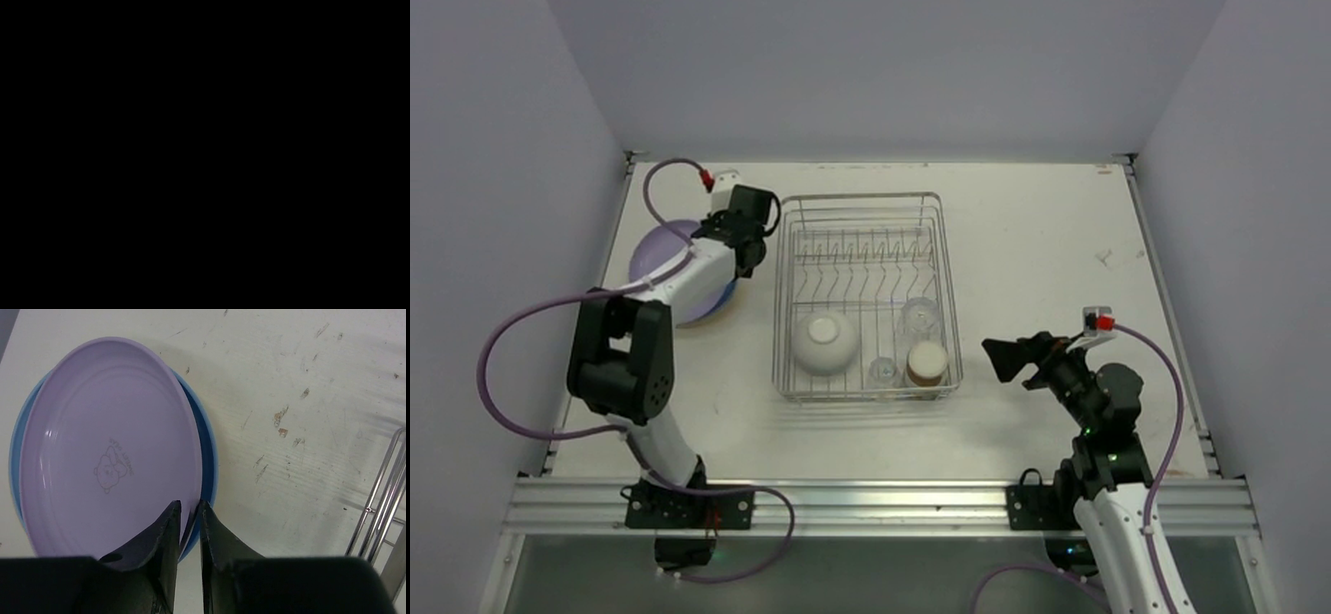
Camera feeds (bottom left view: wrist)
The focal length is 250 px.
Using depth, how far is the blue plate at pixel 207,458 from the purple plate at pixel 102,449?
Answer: Estimated: 9.9 cm.
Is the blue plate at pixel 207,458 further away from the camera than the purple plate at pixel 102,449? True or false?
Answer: false
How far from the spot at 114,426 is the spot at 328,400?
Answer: Straight line: 18.3 cm.
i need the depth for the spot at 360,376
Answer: I'd say 20.3 cm.
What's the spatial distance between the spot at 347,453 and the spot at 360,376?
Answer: They're about 6.6 cm apart.
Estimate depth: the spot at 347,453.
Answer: Estimated at 20.4 cm.
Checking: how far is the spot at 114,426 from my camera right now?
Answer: 21.1 cm, roughly.
